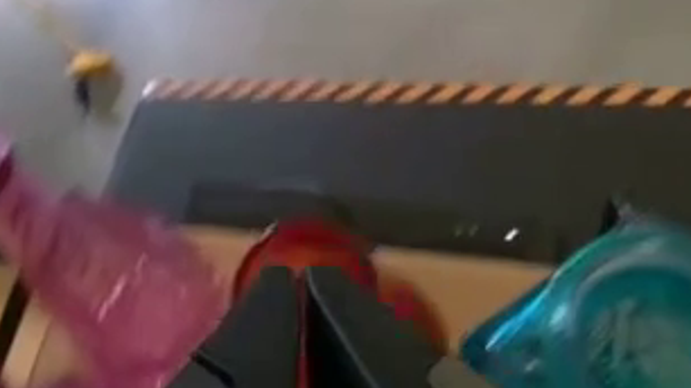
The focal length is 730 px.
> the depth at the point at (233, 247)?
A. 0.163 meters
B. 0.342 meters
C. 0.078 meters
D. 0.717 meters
B
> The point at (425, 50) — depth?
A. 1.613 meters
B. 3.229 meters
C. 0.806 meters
A
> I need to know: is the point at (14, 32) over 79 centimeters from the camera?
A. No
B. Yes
B
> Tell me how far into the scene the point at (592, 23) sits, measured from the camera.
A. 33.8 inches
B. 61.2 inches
B
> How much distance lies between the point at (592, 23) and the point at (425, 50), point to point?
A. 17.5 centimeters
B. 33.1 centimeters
B
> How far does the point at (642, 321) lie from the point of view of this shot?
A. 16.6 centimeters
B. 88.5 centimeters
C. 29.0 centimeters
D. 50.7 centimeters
A
